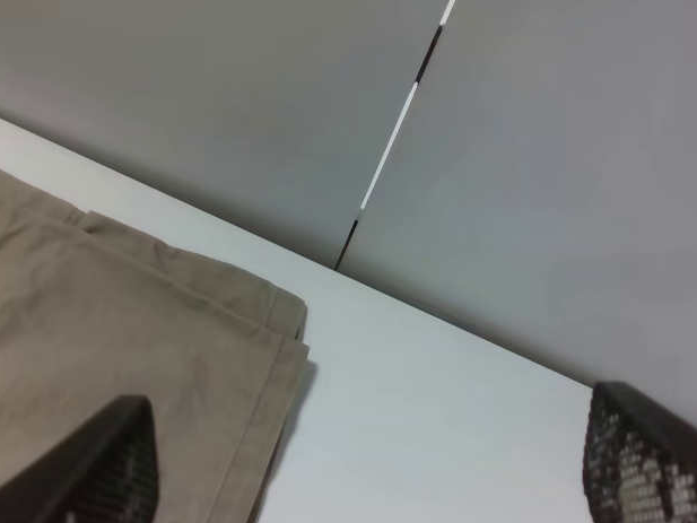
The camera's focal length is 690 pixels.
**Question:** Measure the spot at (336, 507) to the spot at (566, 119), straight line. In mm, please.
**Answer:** Looks like 280 mm.

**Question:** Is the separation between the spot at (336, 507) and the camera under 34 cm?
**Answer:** Nope.

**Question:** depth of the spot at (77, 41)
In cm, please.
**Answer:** Estimated at 48.1 cm.

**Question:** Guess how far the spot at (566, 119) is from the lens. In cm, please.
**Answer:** About 40.4 cm from the camera.

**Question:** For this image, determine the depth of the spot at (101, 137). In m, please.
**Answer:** I'd say 0.551 m.

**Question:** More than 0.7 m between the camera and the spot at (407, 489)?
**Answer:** Nope.

